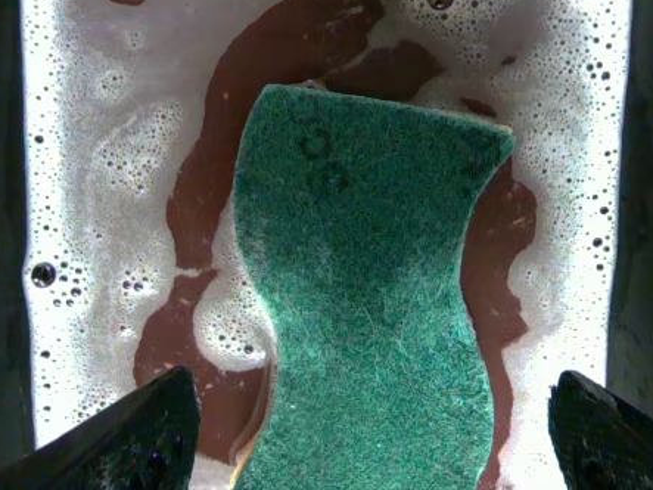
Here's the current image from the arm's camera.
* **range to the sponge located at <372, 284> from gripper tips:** 3 cm
